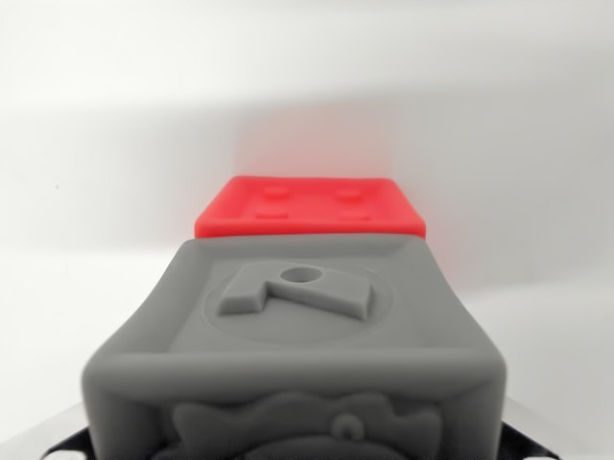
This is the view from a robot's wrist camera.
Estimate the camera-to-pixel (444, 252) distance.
167 millimetres
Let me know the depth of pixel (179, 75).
152 millimetres
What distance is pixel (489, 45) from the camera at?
148 millimetres
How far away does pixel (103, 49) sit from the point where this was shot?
150 millimetres
